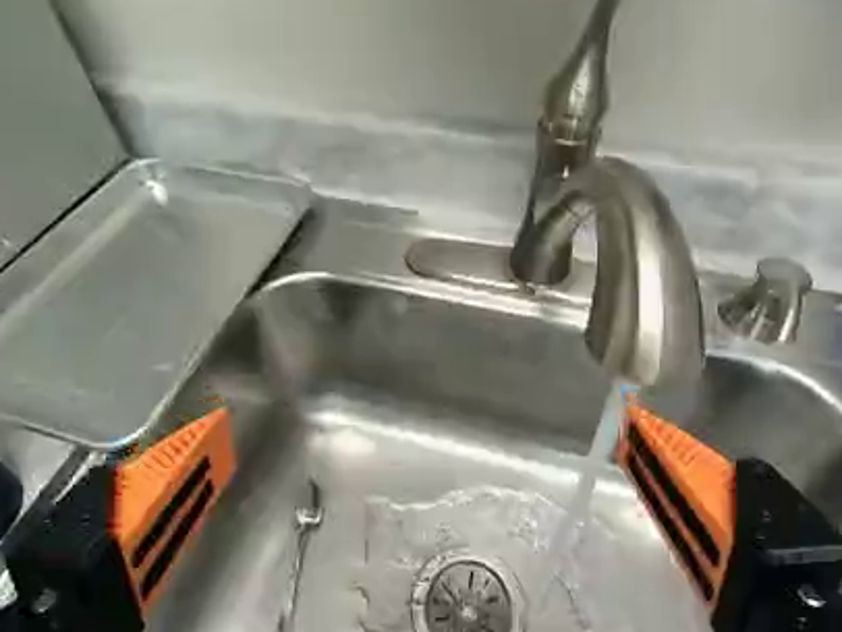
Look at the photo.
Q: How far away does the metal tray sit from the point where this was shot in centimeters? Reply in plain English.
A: Depth: 43.2 cm.
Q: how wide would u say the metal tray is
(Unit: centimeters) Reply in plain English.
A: I'd put it at 32.1 cm.
